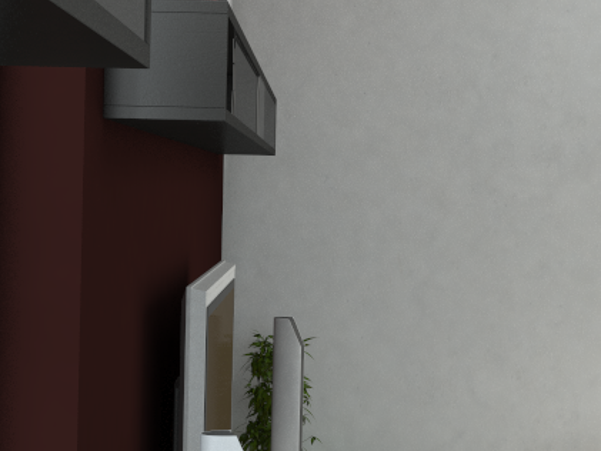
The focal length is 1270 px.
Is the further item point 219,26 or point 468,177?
point 468,177

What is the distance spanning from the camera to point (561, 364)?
7.17 meters

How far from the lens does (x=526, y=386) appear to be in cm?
717

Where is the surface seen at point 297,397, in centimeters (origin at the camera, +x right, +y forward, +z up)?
(-1, 627, -85)

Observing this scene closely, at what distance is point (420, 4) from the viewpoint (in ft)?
23.3

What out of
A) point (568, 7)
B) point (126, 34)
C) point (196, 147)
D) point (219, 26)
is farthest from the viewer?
point (568, 7)

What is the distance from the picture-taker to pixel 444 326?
7.17 metres

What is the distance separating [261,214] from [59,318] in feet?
14.0

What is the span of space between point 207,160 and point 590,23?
2.44m

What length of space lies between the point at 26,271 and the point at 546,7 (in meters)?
4.83

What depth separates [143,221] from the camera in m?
3.94

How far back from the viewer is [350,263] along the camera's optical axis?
7167mm

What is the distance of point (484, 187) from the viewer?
23.4 feet

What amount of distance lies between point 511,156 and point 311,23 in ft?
4.45

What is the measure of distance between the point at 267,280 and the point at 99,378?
3.98 metres

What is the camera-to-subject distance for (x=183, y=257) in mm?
5141

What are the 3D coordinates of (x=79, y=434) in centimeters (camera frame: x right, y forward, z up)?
(-51, 296, -49)

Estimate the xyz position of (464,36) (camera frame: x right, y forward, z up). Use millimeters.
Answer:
(927, 7115, 1068)

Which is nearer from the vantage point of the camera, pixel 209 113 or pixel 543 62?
pixel 209 113

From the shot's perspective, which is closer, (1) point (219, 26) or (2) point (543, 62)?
(1) point (219, 26)

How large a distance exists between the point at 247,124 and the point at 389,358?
124 inches

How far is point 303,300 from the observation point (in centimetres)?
718

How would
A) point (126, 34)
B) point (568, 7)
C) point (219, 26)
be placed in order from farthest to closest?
point (568, 7)
point (219, 26)
point (126, 34)
